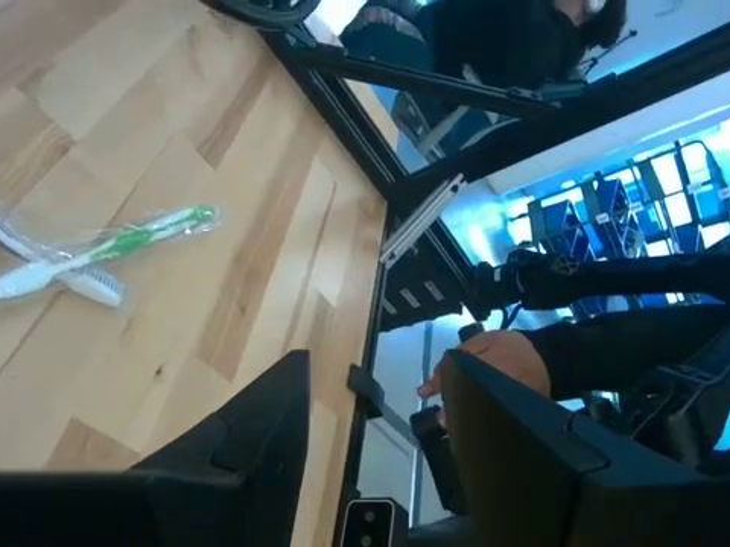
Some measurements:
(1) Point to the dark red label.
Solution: No dark red label in view
